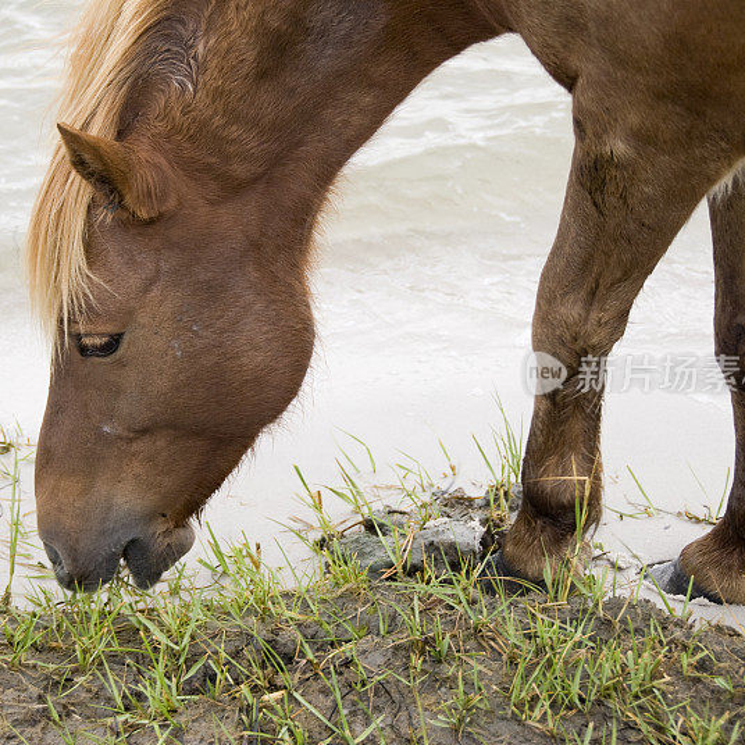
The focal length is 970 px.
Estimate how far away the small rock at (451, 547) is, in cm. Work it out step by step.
Opposite edges: (409, 546), (482, 546)
True size ≈ 20.0 cm
Size in pixels = 482 − 409 = 73 px
Distance from the camera = focal length × true size ÷ size in pixels = 970 × 20.0 ÷ 73 = 265.8 cm
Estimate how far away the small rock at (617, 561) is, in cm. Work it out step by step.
Opposite edges: (600, 554), (639, 569)
True size ≈ 11.9 cm
Size in pixels = √((639 − 600)² + (569 − 554)²) = 42 px
Distance from the camera = focal length × true size ÷ size in pixels = 970 × 11.9 ÷ 42 = 274.8 cm
